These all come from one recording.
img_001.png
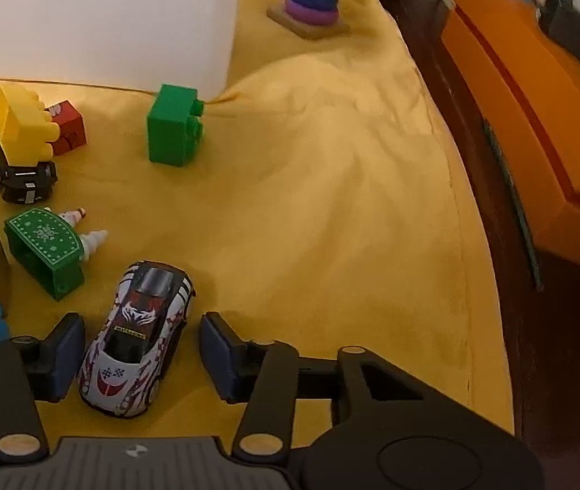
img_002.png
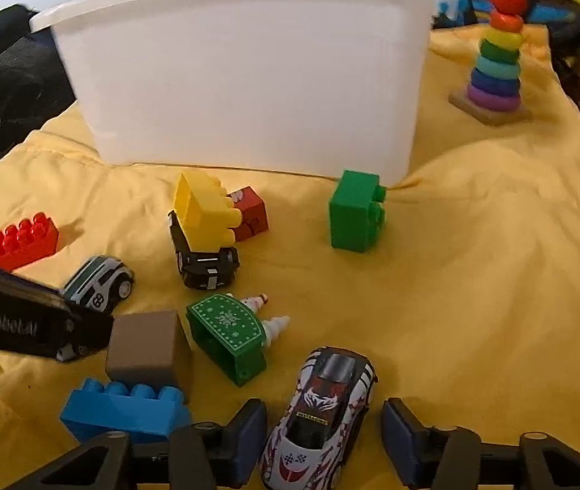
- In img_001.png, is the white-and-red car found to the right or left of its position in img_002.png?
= left
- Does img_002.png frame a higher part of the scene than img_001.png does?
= yes
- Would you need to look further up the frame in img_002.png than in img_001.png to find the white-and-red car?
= no
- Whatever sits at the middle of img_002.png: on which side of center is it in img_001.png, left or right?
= left
